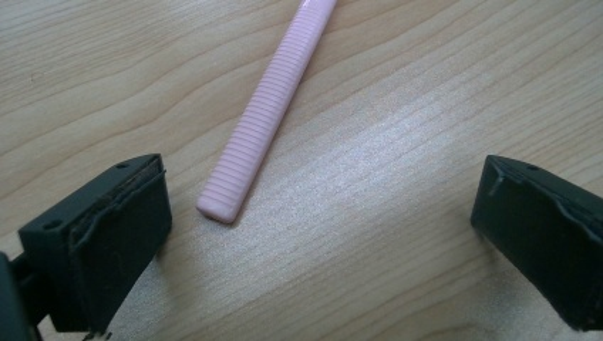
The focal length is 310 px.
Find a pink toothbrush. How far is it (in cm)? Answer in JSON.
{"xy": [233, 174], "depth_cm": 9.6}
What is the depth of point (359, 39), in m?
0.127
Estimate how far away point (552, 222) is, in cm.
6.2
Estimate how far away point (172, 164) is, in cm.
10.4
